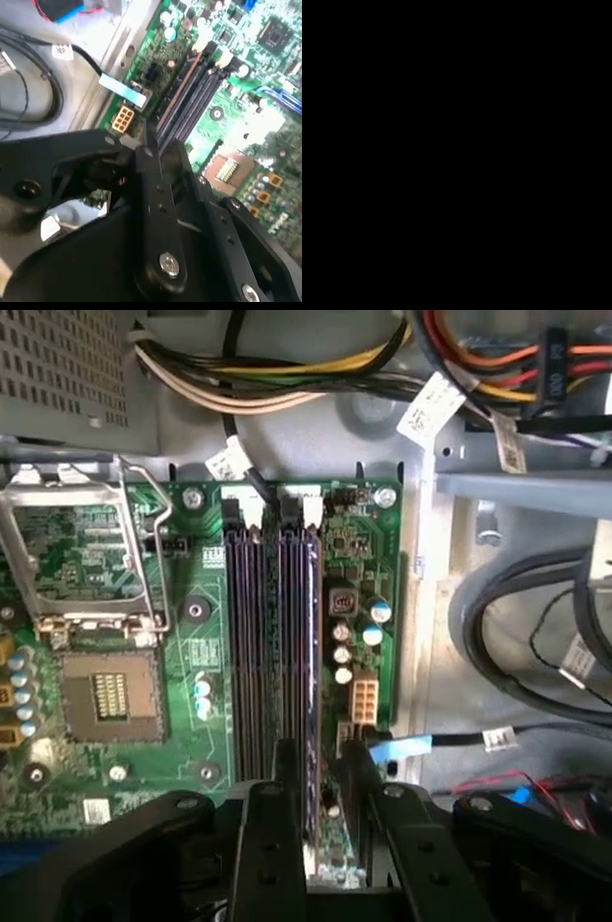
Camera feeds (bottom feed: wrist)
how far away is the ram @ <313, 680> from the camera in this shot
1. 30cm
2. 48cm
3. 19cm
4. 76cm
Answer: 3. 19cm
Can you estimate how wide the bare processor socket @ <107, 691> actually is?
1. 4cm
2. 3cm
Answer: 1. 4cm
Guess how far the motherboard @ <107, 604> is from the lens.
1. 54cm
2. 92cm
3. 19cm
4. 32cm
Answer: 3. 19cm
